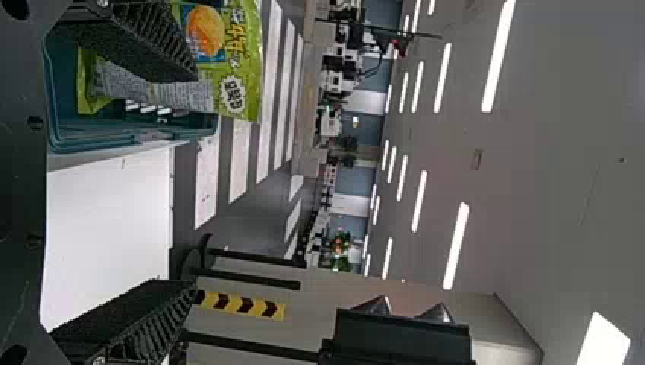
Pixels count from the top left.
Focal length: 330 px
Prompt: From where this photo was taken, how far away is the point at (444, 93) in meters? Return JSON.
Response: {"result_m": 5.91}

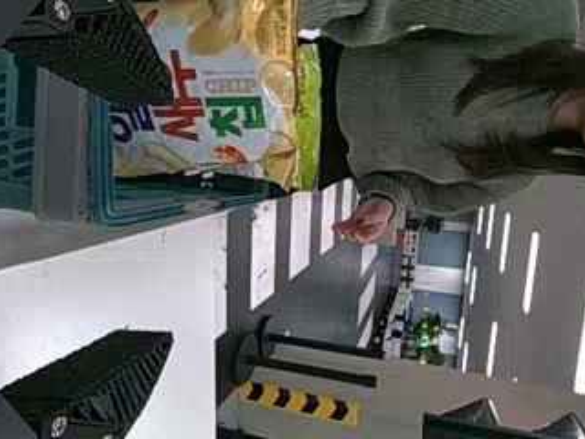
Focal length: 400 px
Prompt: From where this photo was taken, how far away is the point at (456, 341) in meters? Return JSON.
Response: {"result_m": 13.29}

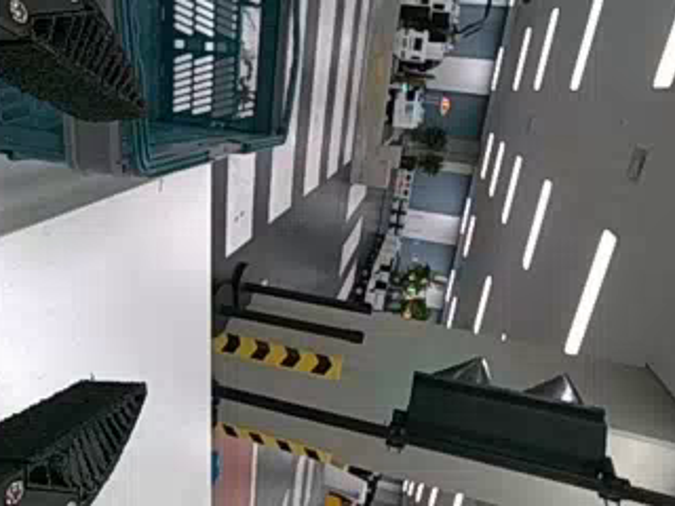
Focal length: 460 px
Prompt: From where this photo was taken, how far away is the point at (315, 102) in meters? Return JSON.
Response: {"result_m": 4.11}

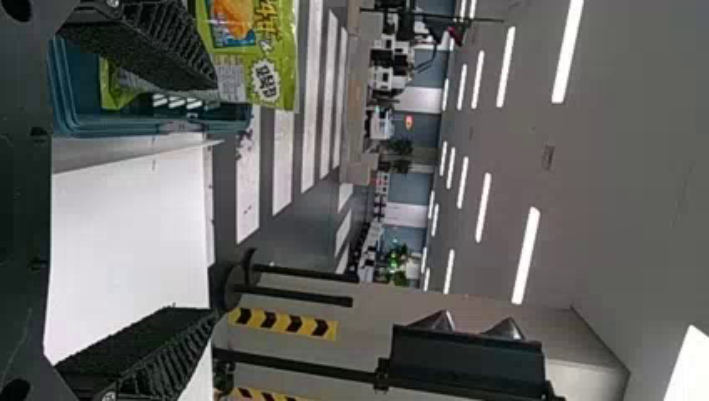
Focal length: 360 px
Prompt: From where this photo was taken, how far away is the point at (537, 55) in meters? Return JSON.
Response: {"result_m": 4.59}

